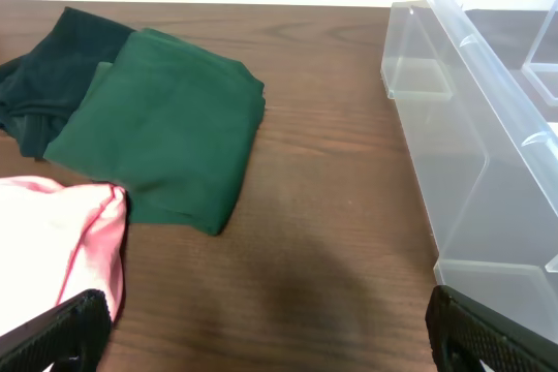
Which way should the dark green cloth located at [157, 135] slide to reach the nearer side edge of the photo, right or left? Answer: Left
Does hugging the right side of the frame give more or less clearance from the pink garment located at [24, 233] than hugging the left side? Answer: More
